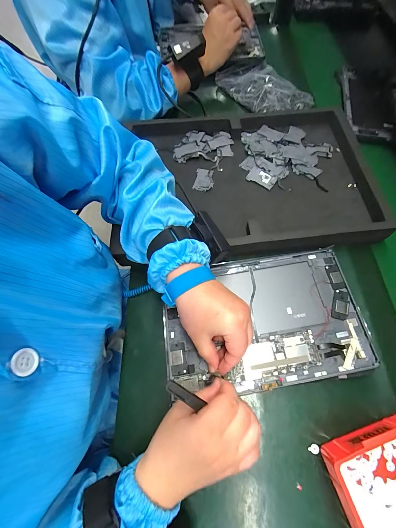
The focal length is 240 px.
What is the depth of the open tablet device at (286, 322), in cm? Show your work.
Opposite edges: (164, 342), (359, 310)
True size ~ 26.5 cm
Apparent size = sqrt((359 - 164)**2 + (342 - 310)**2) = 198 px
Distance = focal length * true size / apparent size = 240 * 26.5 / 198 = 32.1 cm
